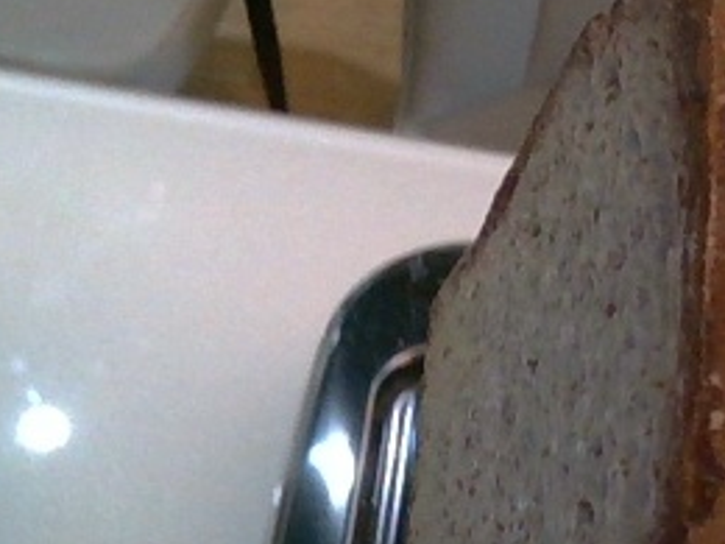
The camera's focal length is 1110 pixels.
i need the depth for the spot at pixel column 54, row 140
[inches]
22.3in

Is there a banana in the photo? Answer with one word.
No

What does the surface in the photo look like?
It is a smooth, shiny, whitish tabletop.

Which is further into the scene, the bread located at column 690, row 422 or the spot at pixel column 285, row 258?
The spot at pixel column 285, row 258

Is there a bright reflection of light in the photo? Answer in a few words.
Yes, there is one.

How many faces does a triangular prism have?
A triangular prism has five faces.

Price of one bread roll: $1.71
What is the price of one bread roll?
One bread roll costs $1.71.

